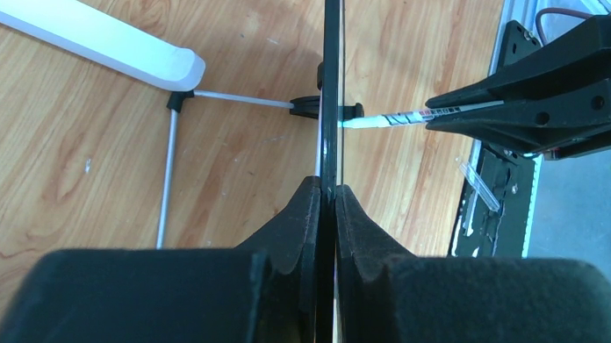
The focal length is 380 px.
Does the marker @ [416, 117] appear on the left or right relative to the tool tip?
Right.
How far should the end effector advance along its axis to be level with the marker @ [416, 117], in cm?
Approx. 11.7 centimetres.
